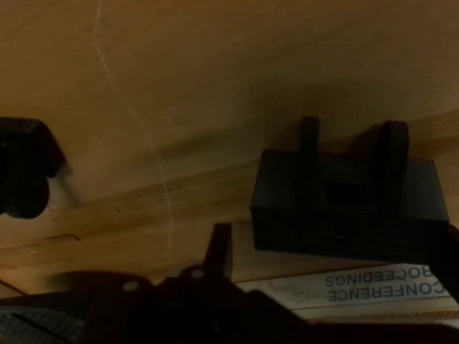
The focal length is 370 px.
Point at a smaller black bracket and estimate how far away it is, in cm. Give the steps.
Pixel: (12, 165)
Endpoints: (9, 215), (14, 117)
Size in the image = √((14 - 9)² + (215 - 117)²) = 98 px
Physical size ≈ 4.6 cm
Depth = focal length × physical size / size in the image = 370 × 4.6 / 98 = 17.4 cm
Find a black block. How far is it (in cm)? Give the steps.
Pixel: (347, 230)
Endpoints: (255, 181), (442, 195)
Size in the image = √((442 - 255)² + (195 - 181)²) = 188 px
Physical size ≈ 7.4 cm
Depth = focal length × physical size / size in the image = 370 × 7.4 / 188 = 14.6 cm
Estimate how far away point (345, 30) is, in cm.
12.7
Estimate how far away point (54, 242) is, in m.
0.25
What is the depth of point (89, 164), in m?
0.19
